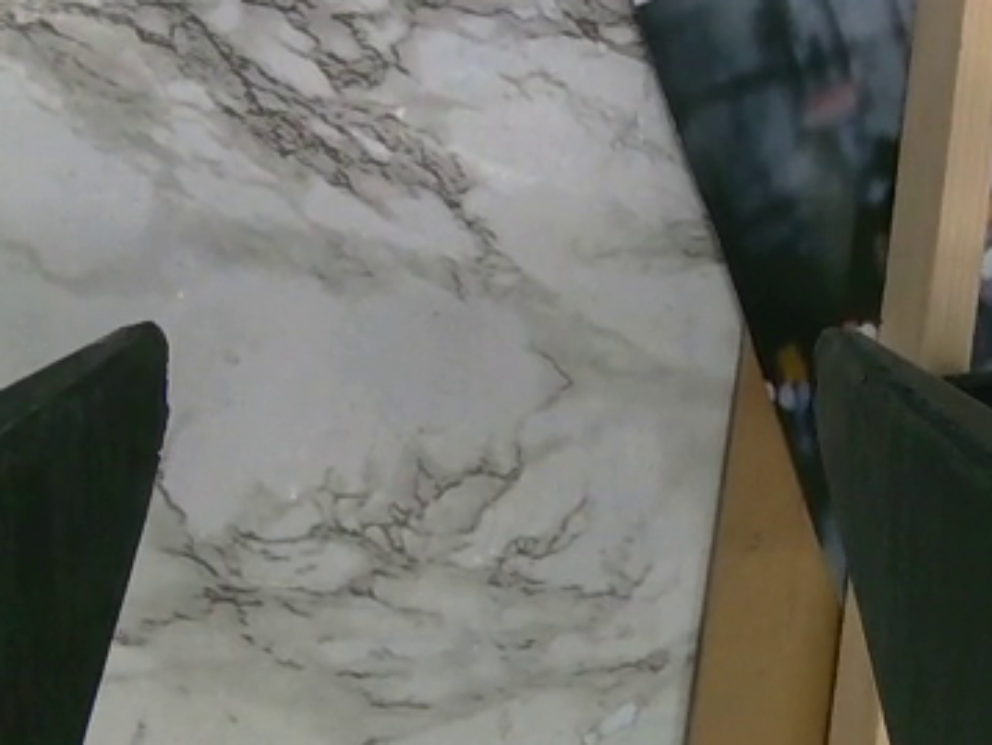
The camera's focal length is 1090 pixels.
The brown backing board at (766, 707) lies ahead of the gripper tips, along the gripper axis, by 18 mm.
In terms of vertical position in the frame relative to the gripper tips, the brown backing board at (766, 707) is further down.
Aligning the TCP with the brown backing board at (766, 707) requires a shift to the right.
